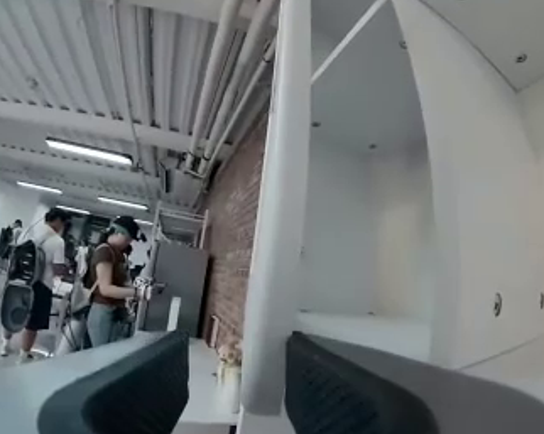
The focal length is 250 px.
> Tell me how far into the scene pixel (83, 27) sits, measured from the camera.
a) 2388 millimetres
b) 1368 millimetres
b
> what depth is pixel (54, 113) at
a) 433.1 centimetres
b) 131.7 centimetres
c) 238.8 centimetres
c
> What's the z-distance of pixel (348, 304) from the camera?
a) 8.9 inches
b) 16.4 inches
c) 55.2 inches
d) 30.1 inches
b
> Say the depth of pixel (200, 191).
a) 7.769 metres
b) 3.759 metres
b
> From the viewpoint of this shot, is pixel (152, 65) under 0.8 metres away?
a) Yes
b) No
b
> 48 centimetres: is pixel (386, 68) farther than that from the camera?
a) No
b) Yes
a
